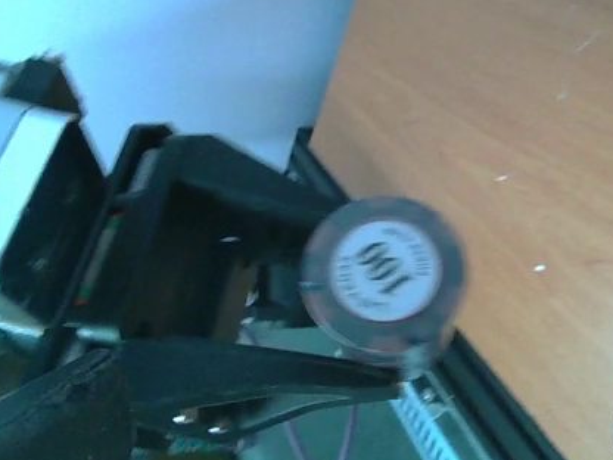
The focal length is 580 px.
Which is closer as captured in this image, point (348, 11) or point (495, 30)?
point (495, 30)

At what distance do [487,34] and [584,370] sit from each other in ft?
0.922

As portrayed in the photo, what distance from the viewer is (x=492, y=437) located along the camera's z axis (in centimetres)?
45.8

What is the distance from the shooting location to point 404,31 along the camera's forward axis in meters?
0.587

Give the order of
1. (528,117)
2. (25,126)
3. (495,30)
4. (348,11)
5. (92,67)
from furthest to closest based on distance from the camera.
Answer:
1. (348,11)
2. (92,67)
3. (495,30)
4. (528,117)
5. (25,126)

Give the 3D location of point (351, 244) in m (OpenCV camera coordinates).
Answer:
(0.011, 0.003, 0.145)

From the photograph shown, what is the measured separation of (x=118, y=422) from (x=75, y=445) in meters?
0.012

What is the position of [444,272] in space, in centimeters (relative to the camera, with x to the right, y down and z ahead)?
(3.3, 1.0, 13.7)

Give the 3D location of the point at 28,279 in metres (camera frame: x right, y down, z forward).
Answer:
(-0.065, 0.011, 0.144)

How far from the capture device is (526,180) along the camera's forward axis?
0.428 meters

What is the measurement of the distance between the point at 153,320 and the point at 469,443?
382 mm

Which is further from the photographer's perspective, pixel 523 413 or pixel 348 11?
pixel 348 11

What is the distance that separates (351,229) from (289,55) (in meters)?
0.662

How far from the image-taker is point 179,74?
2.417 feet

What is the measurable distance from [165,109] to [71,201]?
2.074ft

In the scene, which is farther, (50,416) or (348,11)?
(348,11)

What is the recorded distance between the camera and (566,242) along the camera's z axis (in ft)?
1.288

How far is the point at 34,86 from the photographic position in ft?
0.447

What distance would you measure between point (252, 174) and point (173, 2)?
57.9cm

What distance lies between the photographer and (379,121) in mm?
625

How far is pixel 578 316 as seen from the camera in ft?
1.257

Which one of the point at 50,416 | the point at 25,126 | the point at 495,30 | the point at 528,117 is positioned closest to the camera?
the point at 50,416

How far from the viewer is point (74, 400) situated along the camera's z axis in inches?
3.20
